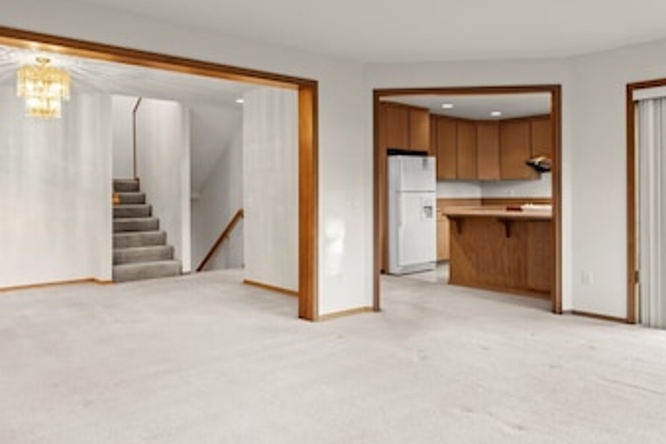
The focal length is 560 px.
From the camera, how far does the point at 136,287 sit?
7.12 meters

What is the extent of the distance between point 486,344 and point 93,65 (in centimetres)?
483

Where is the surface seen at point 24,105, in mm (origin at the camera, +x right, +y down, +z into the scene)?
(-3928, -1504, 7179)

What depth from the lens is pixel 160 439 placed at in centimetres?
277

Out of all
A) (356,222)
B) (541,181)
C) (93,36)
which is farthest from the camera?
(541,181)

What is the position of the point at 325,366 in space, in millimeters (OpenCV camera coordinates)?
(-50, 980, 3867)

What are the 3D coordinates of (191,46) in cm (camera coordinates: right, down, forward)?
(-110, -138, 433)

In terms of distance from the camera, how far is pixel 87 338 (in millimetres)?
4679

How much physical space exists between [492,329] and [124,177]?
24.3ft

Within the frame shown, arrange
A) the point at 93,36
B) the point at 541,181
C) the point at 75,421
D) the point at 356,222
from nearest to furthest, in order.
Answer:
the point at 75,421 → the point at 93,36 → the point at 356,222 → the point at 541,181

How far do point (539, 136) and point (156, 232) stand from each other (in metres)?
6.21

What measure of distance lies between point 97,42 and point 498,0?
2.75m

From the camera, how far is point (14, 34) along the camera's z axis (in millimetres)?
3484

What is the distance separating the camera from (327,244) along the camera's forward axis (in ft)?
17.6

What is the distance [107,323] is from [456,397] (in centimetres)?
343

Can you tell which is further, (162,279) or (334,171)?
(162,279)

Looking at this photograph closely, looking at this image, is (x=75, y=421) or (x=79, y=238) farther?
(x=79, y=238)

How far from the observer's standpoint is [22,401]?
129 inches

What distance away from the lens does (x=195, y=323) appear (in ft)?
17.0

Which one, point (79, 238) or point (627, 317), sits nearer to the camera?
point (627, 317)

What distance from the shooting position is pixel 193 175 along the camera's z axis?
9.89 meters

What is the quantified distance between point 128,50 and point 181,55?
413mm

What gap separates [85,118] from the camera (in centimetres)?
761
